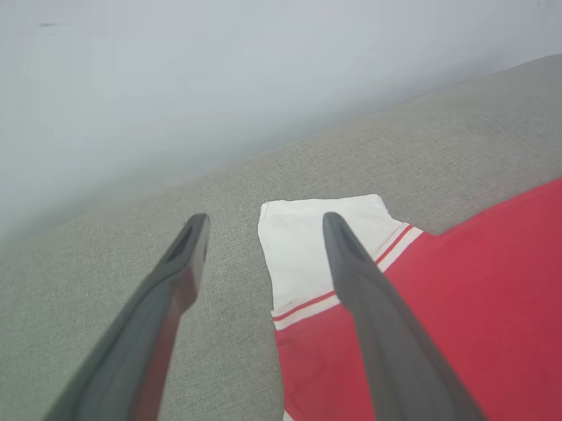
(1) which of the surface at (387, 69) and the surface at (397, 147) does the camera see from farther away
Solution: The surface at (387, 69)
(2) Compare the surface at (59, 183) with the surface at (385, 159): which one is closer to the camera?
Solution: The surface at (385, 159)
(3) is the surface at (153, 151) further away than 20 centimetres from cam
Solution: Yep
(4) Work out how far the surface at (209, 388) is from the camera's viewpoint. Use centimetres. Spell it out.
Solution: Twenty-four centimetres
